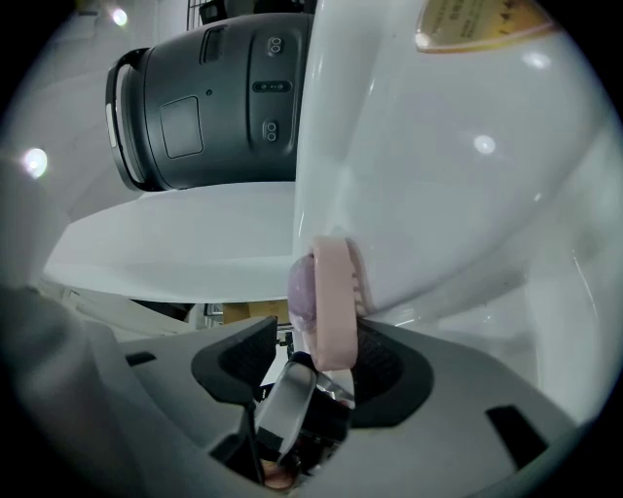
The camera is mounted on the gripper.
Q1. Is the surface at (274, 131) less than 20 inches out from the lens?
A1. yes

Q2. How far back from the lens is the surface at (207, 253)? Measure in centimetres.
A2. roughly 22.7 centimetres

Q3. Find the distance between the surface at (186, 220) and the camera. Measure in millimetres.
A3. roughly 265 millimetres

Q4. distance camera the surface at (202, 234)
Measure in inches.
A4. roughly 9.8 inches

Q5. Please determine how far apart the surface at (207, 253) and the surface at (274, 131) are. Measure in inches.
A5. roughly 13.4 inches

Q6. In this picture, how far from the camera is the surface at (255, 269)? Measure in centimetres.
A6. roughly 26.2 centimetres

